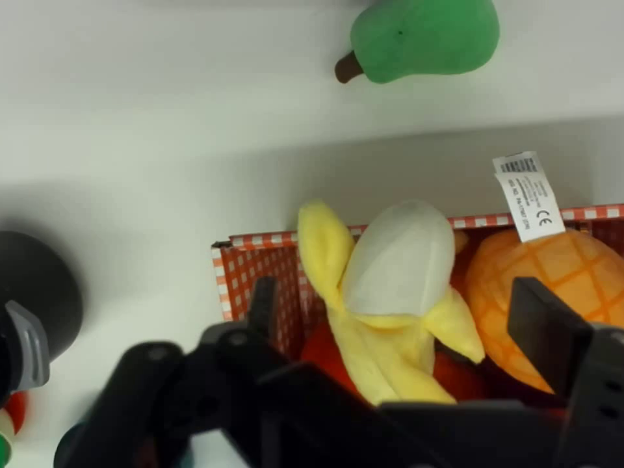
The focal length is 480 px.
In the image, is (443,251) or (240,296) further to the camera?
(240,296)

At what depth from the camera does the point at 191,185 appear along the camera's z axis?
360mm

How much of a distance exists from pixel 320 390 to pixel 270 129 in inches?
10.89

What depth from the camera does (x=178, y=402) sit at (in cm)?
10.5

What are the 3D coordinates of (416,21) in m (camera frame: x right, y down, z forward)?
(0.059, -0.119, 0.270)

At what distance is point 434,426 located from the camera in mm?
90

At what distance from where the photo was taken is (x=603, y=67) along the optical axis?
318 millimetres

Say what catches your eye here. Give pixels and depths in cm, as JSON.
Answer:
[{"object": "green pear", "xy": [429, 39], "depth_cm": 27.4}, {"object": "yellow banana plush toy", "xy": [380, 348], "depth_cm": 22.1}]

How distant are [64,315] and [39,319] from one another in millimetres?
29

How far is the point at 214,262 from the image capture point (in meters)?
0.268

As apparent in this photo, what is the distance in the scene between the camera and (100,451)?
3.20 inches

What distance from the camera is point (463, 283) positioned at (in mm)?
275

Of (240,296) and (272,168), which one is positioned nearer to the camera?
(240,296)

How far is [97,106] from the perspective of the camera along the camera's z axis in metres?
0.350

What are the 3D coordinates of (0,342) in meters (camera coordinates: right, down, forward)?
(-0.255, 0.089, 0.386)

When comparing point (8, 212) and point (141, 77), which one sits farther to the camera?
point (8, 212)

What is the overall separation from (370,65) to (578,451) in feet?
0.865

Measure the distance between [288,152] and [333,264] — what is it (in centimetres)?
14.2
